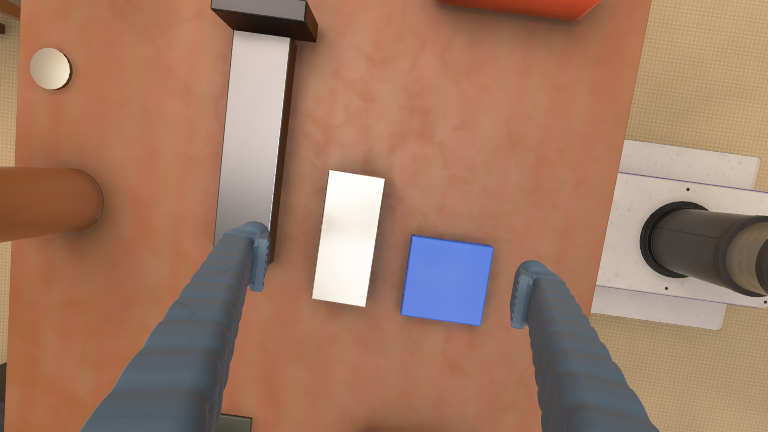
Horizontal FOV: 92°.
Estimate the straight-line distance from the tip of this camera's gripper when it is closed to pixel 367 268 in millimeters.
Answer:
99

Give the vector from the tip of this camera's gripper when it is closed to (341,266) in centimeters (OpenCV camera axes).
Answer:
(-5.0, 1.0, 9.6)

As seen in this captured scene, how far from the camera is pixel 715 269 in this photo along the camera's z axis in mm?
758

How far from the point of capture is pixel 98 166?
42.2cm

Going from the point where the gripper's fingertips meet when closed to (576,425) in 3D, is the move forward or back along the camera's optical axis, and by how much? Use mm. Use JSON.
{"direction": "back", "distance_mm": 203}

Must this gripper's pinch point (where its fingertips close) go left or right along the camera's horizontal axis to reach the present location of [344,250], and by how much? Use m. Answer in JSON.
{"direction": "left", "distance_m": 0.047}

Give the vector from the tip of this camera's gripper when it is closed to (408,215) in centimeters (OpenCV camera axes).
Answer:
(2.2, -4.3, 12.0)

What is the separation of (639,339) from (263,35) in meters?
1.405

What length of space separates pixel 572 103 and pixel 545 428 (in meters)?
0.365

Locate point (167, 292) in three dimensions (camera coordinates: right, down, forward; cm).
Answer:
(-25.0, 8.8, 43.4)

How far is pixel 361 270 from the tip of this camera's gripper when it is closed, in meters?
0.101

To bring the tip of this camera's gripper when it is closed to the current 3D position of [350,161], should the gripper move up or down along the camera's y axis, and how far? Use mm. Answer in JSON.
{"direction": "up", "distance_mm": 103}

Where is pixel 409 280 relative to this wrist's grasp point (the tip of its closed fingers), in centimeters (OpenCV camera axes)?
(2.3, 2.8, 11.0)

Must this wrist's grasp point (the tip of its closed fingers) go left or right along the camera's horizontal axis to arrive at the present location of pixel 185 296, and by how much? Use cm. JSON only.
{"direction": "left", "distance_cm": 8.1}

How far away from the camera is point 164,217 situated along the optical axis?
1.396 feet

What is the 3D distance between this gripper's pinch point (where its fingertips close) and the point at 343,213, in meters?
0.112

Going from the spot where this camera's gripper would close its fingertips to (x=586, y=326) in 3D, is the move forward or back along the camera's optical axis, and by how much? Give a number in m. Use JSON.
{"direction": "back", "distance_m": 0.128}

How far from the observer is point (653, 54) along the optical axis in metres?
1.140

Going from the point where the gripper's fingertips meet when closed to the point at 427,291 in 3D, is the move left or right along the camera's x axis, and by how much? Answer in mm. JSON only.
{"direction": "right", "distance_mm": 43}

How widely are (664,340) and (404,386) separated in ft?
3.955
